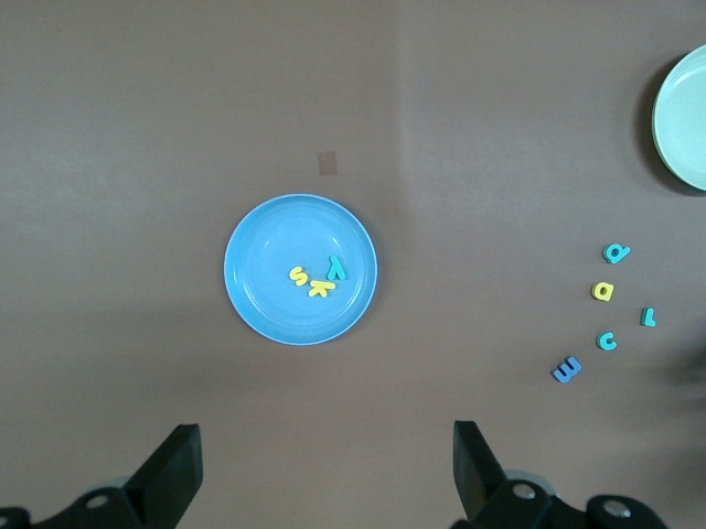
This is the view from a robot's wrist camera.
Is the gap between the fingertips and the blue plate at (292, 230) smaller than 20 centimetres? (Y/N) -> N
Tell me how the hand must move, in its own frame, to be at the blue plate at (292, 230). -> left by 7.5 centimetres; up by 7.7 centimetres; forward by 41.2 centimetres
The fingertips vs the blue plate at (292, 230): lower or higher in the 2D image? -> lower
